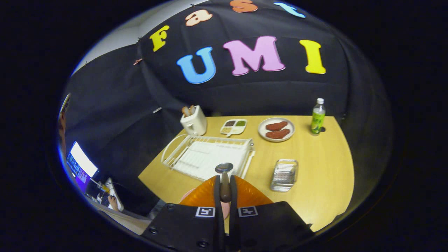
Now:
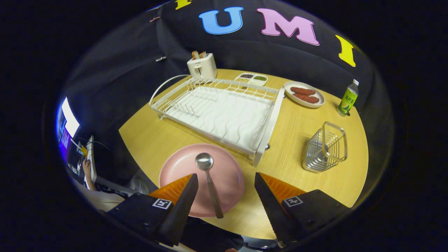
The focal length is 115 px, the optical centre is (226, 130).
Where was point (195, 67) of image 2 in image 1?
[187, 125]
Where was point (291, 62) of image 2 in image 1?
[264, 99]
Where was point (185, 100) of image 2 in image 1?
[186, 155]
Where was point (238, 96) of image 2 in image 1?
[224, 147]
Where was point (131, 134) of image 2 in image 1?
[152, 180]
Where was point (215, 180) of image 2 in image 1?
hidden
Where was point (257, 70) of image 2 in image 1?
[240, 113]
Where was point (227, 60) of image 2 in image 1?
[213, 108]
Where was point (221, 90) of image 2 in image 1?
[211, 143]
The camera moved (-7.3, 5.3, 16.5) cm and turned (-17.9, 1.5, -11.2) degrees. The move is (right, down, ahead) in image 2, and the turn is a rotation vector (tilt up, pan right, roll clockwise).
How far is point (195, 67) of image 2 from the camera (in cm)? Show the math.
In image 1: (187, 125)
Lens distortion: too large to triangulate
Estimated depth ≈ 43.2 cm
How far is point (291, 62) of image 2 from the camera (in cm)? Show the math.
In image 1: (264, 99)
Lens distortion: too large to triangulate
Estimated depth ≈ 45.7 cm
